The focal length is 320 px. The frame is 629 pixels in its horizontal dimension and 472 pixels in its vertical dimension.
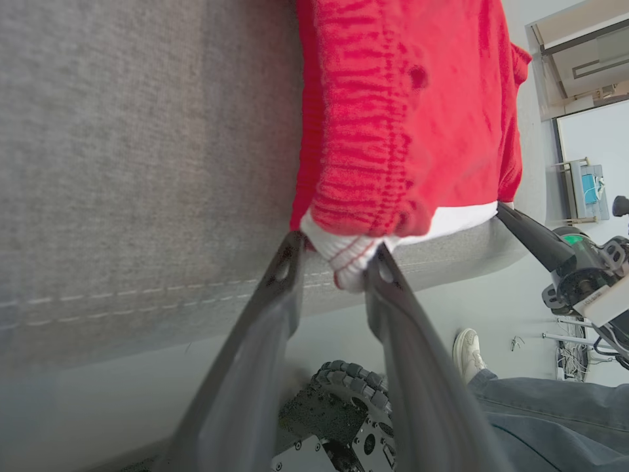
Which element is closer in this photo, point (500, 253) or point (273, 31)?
point (273, 31)

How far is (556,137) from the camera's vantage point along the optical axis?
288.3 cm

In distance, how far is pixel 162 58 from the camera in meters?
0.075

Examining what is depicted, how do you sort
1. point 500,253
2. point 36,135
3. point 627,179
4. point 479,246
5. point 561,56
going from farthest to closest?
point 561,56, point 627,179, point 500,253, point 479,246, point 36,135

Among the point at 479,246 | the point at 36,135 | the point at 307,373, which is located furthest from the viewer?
the point at 307,373

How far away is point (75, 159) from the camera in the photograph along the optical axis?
0.222 ft

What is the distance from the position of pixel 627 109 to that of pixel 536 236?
3505 millimetres

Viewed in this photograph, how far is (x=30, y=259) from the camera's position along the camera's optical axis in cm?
6.7

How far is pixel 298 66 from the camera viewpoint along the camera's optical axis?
10.5cm

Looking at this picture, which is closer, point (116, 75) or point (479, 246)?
point (116, 75)

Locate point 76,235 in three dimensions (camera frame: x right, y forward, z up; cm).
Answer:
(-5.4, 7.2, 0.0)

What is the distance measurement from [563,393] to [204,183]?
0.896 metres

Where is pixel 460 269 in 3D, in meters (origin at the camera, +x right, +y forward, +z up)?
(0.126, 0.272, -0.029)

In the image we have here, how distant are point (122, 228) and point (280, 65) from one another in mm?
67

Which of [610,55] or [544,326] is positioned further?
[610,55]

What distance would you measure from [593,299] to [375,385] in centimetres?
27.5

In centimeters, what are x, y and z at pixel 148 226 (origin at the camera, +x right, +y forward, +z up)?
(-4.3, 8.3, 0.2)

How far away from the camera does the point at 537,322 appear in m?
1.757

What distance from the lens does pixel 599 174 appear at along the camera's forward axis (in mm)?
2536

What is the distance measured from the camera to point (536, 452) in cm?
52.8

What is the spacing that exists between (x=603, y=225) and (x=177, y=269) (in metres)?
3.457

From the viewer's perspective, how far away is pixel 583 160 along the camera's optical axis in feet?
8.510

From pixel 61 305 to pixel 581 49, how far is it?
4325 mm
